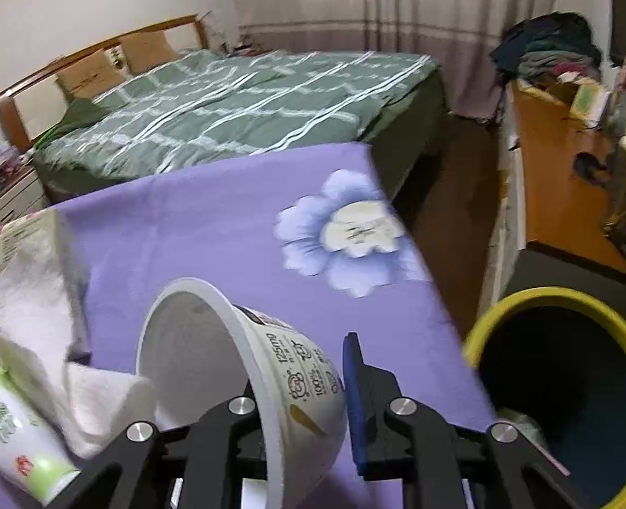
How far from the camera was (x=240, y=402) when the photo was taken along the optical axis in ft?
0.257

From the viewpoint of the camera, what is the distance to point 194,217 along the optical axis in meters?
0.298

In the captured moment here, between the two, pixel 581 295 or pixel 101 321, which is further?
pixel 581 295

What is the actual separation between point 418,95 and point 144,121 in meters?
1.176

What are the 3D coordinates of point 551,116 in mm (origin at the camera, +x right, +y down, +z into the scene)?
(966, -572, 995)

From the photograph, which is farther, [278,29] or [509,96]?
[278,29]

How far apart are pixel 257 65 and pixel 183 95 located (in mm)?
588

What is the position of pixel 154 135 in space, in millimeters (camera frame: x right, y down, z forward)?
(-532, -403, 967)

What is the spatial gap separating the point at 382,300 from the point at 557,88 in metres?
1.722

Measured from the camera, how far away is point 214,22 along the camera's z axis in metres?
2.432

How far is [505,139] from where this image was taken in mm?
1393

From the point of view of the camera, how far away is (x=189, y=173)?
1.083ft

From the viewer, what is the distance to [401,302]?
212 mm

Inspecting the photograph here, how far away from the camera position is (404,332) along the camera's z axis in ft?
0.643

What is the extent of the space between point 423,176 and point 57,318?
1878 millimetres

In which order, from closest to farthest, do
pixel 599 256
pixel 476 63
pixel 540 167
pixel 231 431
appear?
pixel 231 431
pixel 599 256
pixel 540 167
pixel 476 63

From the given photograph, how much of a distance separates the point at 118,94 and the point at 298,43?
5.879 feet

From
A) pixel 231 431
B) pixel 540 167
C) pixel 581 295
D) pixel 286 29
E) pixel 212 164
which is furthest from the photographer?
pixel 286 29

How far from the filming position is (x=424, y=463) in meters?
0.055

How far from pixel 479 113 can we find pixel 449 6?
93.4cm

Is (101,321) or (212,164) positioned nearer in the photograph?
(101,321)

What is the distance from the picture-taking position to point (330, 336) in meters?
0.200

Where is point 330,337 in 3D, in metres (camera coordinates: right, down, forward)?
(0.011, 0.051, 0.199)
